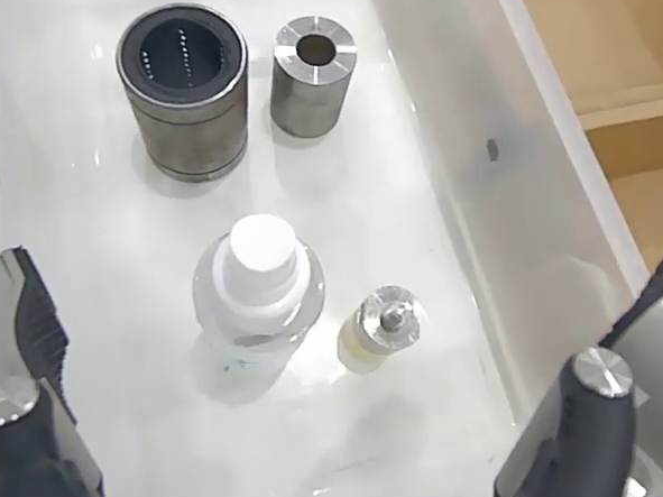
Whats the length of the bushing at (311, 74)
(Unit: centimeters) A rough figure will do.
roughly 6 centimeters

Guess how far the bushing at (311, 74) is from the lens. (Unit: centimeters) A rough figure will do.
roughly 24 centimeters

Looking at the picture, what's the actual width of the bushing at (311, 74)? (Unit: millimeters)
roughly 34 millimeters

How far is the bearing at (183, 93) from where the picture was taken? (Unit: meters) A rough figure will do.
roughly 0.20 meters

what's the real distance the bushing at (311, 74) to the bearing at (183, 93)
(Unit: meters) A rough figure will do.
roughly 0.06 meters

